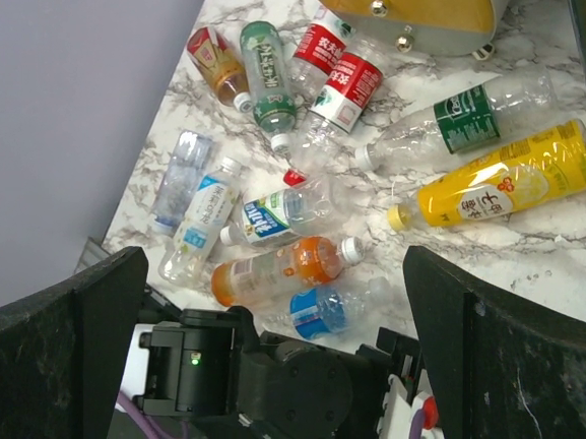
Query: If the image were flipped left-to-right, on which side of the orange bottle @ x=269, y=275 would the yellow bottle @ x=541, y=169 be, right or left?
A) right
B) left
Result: B)
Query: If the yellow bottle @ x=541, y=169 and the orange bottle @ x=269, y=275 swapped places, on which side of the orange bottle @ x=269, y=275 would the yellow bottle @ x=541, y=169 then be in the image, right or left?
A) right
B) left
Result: B)
